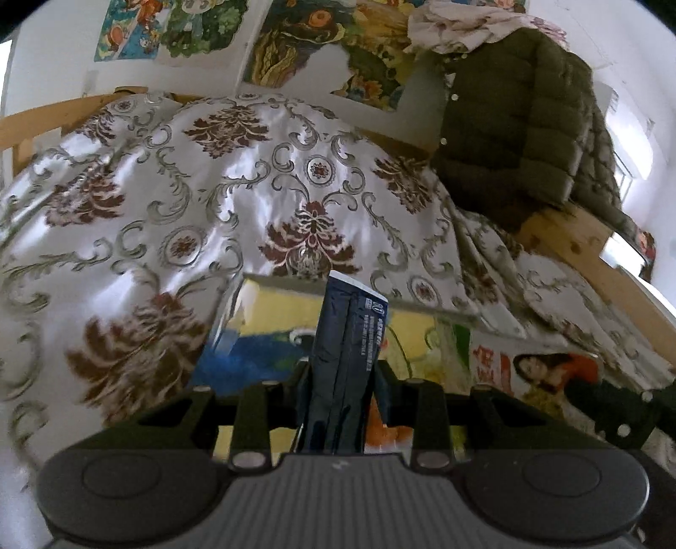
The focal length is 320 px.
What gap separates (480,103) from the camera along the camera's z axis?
0.663m

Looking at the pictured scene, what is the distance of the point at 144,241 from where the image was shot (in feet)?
1.145

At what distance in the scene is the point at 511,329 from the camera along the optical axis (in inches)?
17.83

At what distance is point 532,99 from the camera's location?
1.849 ft

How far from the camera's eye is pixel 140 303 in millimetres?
290

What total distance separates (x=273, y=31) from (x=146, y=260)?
2.787 ft

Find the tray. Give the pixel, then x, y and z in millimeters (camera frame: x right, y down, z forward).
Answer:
(295,284), at (-60, -11, 397)

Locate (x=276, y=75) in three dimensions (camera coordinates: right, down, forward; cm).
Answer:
(-20.7, -68.2, 79.5)

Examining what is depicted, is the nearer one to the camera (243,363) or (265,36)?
(243,363)

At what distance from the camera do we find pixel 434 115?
3.231ft

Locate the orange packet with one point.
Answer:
(549, 372)

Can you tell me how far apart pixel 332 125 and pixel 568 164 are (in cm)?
56.0

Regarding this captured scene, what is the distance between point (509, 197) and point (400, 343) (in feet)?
1.778

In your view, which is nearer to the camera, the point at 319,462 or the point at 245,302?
the point at 319,462

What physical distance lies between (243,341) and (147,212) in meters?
0.247

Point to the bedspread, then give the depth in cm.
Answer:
[211, 190], 43.2 cm

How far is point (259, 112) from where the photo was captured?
0.558m

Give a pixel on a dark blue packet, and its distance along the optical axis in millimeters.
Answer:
(344, 362), 146 millimeters

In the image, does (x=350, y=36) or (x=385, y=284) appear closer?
(x=385, y=284)

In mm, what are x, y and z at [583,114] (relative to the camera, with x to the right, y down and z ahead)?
(600, -446, 506)

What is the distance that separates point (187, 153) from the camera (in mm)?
447
